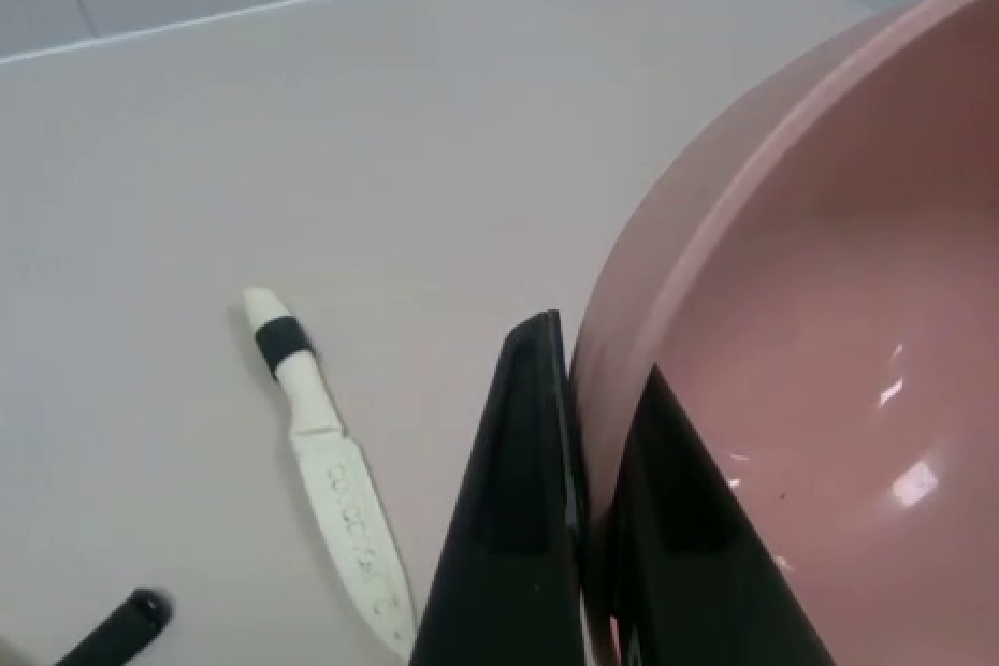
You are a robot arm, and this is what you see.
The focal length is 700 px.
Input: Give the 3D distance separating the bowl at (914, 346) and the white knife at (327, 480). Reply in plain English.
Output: Best guess: 224 millimeters.
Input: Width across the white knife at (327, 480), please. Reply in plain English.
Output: The white knife at (327, 480): about 27 millimeters.
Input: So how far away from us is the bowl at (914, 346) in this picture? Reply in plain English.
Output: Estimated at 147 millimeters.
